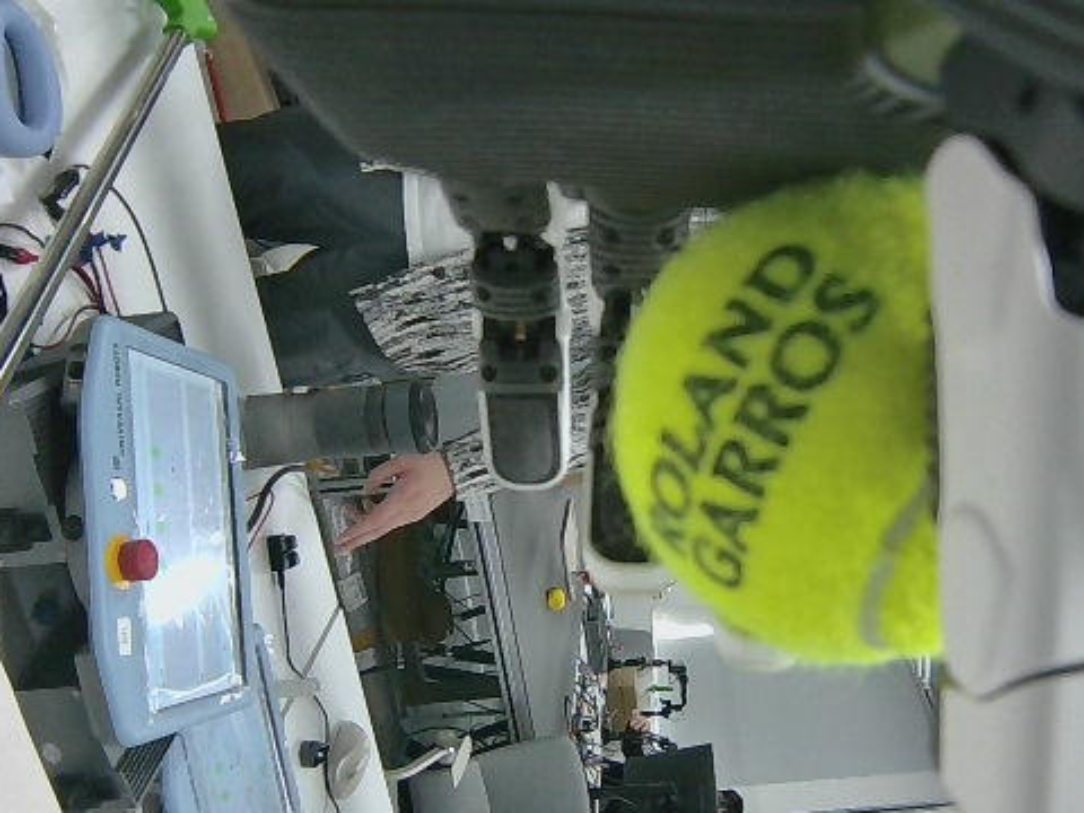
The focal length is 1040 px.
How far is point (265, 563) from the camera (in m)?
1.058
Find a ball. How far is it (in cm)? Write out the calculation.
Pixel: (773, 430)
Edge pixels: (767, 197), (778, 646)
Apparent size = sqrt((778 - 767)^2 + (646 - 197)^2) = 449 px
True size: about 4.4 cm
Depth = focal length * true size / apparent size = 1040 * 4.4 / 449 = 10.2 cm
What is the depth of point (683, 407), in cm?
10.0
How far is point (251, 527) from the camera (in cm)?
101.2
